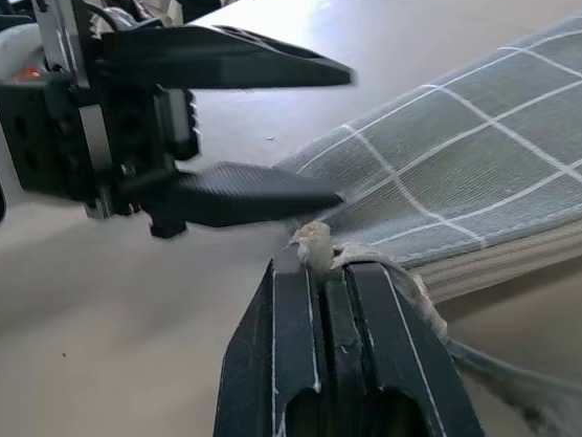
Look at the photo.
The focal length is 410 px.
### Depth to the spot at pixel column 122, row 200, please.
13.5 centimetres

### How far away from the viewer does the spot at pixel column 378, row 128 sit?
17.2 centimetres

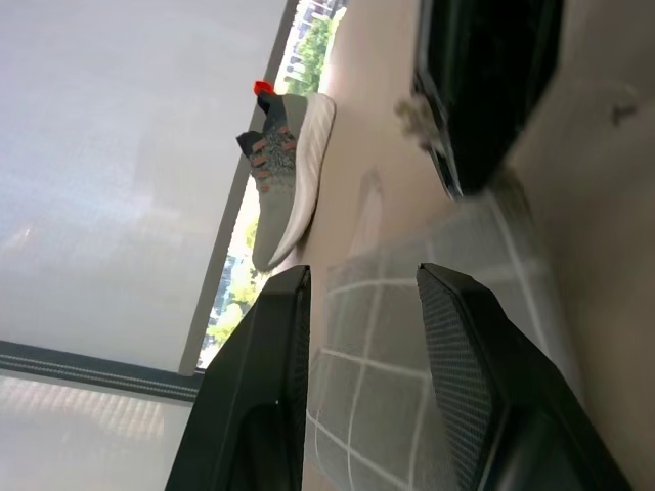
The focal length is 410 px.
### Depth to the spot at pixel column 210, row 113, please.
84.2 centimetres

### How far away from the viewer does the spot at pixel column 88, row 115 sit?
76.9 centimetres

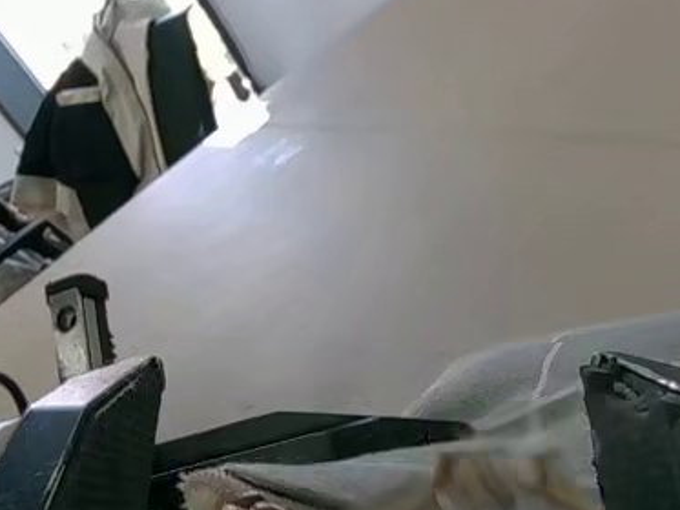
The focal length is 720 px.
### Depth to the spot at pixel column 108, row 372, please.
9.1 centimetres

### How far away from the viewer does the spot at pixel column 2, row 509 sit?
6.1 centimetres

